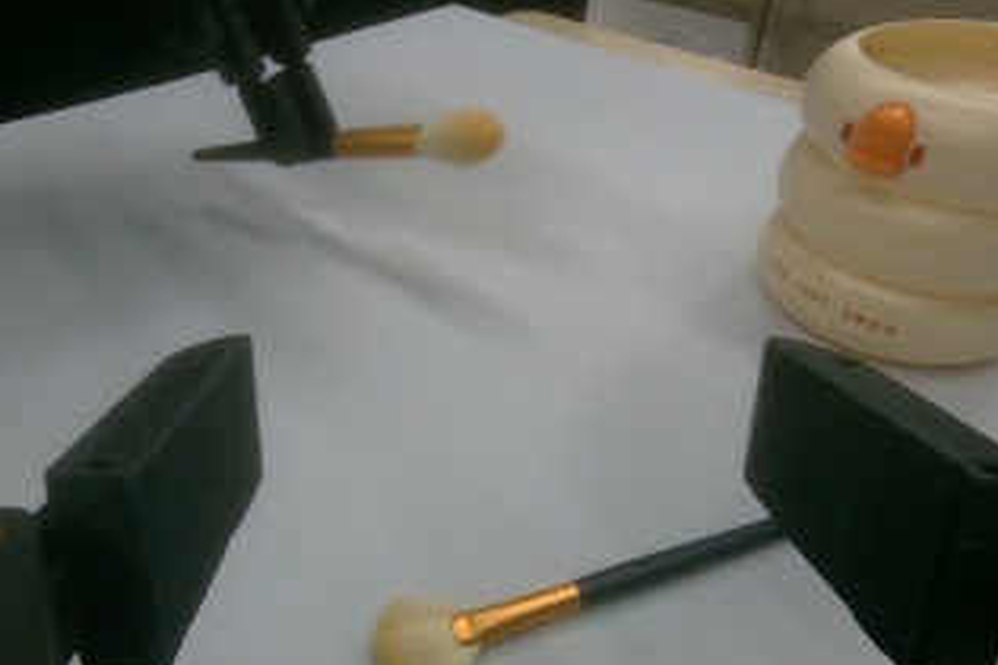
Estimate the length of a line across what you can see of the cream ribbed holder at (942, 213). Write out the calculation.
Actual size ≈ 12.8 cm
Edge pixels: (934, 20), (934, 362)
Size in pixels = 362 − 20 = 342 px
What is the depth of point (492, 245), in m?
0.330
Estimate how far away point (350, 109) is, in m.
0.463
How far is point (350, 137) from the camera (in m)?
0.311
